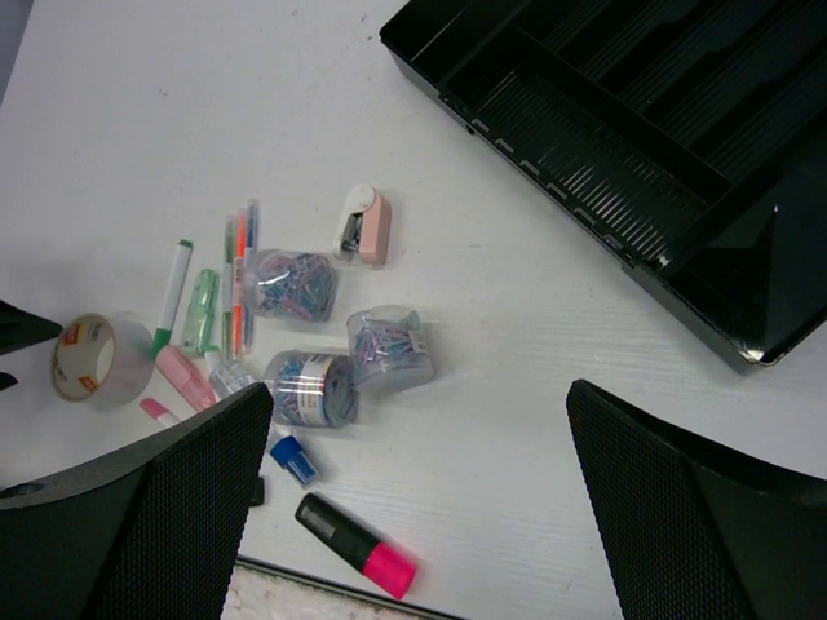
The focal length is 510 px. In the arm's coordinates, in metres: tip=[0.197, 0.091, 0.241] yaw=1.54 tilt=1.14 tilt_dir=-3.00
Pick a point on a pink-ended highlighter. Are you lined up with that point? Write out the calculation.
Pink-ended highlighter: pixel (355, 547)
Spot straight below the gripper: (538, 414)
Offset right in the image: about -0.133 m
Offset up in the image: about -0.095 m
Image right, in the arm's axes = (cos(yaw), sin(yaw)) = (cos(1.54), sin(1.54)) = (0.031, 1.000)
Image up, in the arm's axes = (-sin(yaw), cos(yaw)) = (-1.000, 0.031)
Move = offset right * image right + offset up * image up = -0.133 * (0.031, 1.000) + (-0.095) * (-1.000, 0.031) = (0.091, -0.136) m
Target = tip + move = (0.197, 0.091) + (0.091, -0.136) = (0.288, -0.045) m
Distance to move = sqrt(0.091^2 + (-0.136)^2) = 0.164 m
Lined up (within 0.02 m)? 0.164 >= 0.02, so no
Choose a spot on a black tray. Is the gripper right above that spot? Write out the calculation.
Black tray: pixel (556, 155)
Spot straight below the gripper: (538, 414)
Offset right in the image: about 0.024 m
Offset up in the image: about 0.198 m
Image right, in the arm's axes = (cos(yaw), sin(yaw)) = (cos(1.54), sin(1.54)) = (0.031, 1.000)
Image up, in the arm's axes = (-sin(yaw), cos(yaw)) = (-1.000, 0.031)
Move = offset right * image right + offset up * image up = 0.024 * (0.031, 1.000) + 0.198 * (-1.000, 0.031) = (-0.197, 0.030) m
Target = tip + move = (0.197, 0.091) + (-0.197, 0.030) = (0.000, 0.121) m
Distance to move = sqrt((-0.197)^2 + 0.030^2) = 0.199 m
Lined up (within 0.02 m)? 0.199 >= 0.02, so no
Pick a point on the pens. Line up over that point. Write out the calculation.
Pens: pixel (172, 297)
Spot straight below the gripper: (538, 414)
Offset right in the image: about -0.351 m
Offset up in the image: about 0.117 m
Image right, in the arm's axes = (cos(yaw), sin(yaw)) = (cos(1.54), sin(1.54)) = (0.031, 1.000)
Image up, in the arm's axes = (-sin(yaw), cos(yaw)) = (-1.000, 0.031)
Move = offset right * image right + offset up * image up = -0.351 * (0.031, 1.000) + 0.117 * (-1.000, 0.031) = (-0.128, -0.347) m
Target = tip + move = (0.197, 0.091) + (-0.128, -0.347) = (0.069, -0.256) m
Distance to move = sqrt((-0.128)^2 + (-0.347)^2) = 0.370 m
Lined up before the move (within 0.02 m)? 0.370 >= 0.02, so no
